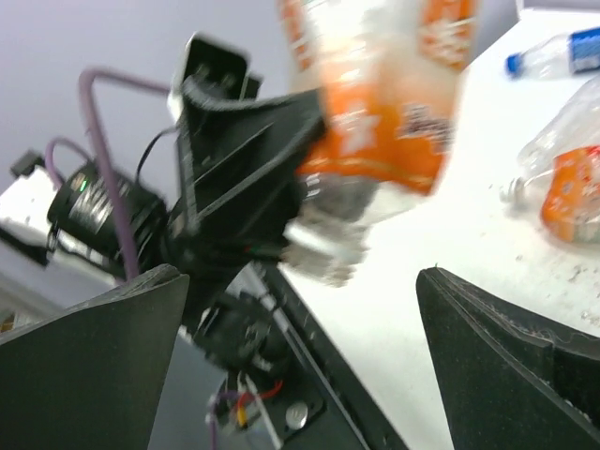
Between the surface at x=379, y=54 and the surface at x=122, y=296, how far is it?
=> 10.3 cm
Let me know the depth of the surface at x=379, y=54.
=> 12.6 cm
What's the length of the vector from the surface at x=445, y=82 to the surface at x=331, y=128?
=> 4.3 cm
